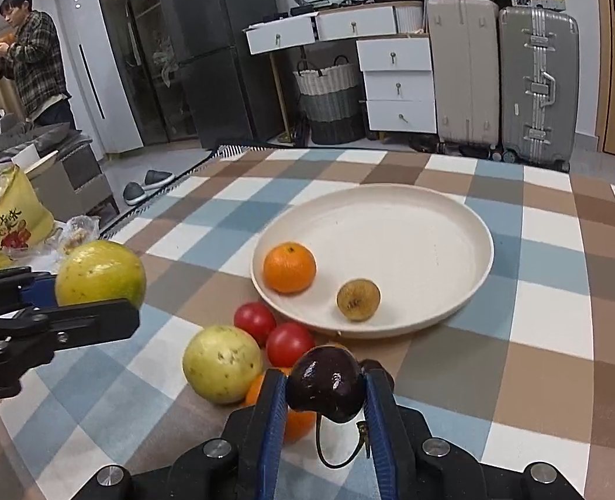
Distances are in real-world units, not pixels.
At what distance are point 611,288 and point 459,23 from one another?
1.881 m

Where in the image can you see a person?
(33, 59)

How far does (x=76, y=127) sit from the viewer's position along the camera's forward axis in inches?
131.80

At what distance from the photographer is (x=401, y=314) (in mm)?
267

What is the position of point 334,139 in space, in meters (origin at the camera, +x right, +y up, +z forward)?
(0.182, 0.772, 2.415)

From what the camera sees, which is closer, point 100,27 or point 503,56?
point 503,56

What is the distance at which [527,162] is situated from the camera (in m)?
1.715

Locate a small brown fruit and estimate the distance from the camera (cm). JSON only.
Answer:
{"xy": [358, 299], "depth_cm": 25.7}

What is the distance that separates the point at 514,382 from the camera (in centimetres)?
19.9

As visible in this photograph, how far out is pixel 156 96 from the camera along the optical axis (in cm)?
315.2

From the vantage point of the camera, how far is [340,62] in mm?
2376

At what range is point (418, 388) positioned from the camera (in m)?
0.214

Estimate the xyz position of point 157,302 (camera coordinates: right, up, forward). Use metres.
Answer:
(-0.158, -0.051, 0.352)

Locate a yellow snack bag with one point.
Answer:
(9,228)

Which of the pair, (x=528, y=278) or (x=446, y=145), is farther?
(x=446, y=145)

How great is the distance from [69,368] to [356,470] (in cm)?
29.6

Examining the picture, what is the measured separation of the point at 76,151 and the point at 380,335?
216.5cm

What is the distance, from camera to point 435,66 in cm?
176.0

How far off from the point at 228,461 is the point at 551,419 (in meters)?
0.208

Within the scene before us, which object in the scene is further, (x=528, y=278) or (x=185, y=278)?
(x=185, y=278)

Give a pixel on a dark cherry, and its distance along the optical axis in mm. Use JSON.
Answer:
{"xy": [326, 383], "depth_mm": 115}
